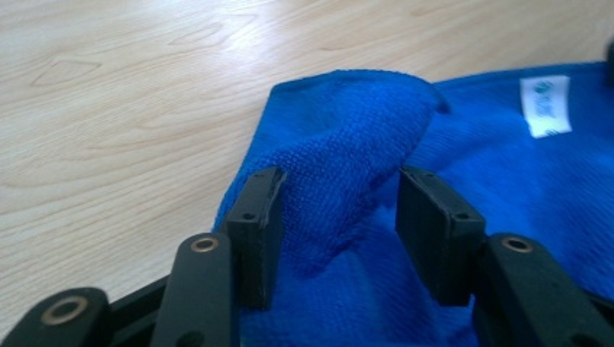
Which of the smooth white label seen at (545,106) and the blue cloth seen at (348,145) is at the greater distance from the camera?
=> smooth white label
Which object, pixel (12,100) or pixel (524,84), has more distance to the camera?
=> pixel (524,84)
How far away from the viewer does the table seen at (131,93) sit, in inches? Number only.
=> 6
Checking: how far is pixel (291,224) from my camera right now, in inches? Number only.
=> 4
